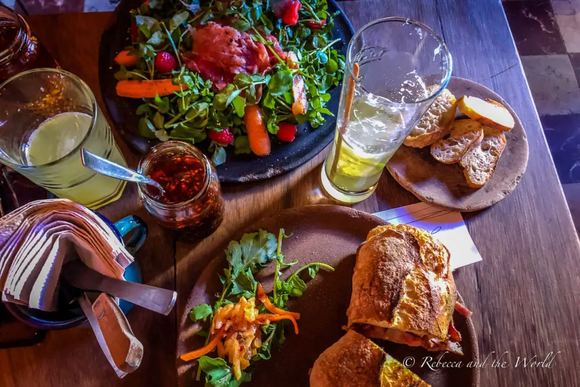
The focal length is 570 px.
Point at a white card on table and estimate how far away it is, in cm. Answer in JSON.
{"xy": [439, 229], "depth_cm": 49.8}
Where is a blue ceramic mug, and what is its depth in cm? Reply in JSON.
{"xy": [75, 309], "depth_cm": 39.6}
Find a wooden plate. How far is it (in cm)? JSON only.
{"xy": [452, 175], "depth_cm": 51.0}
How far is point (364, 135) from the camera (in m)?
0.446
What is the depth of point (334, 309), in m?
0.454
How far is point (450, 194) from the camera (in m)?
0.502
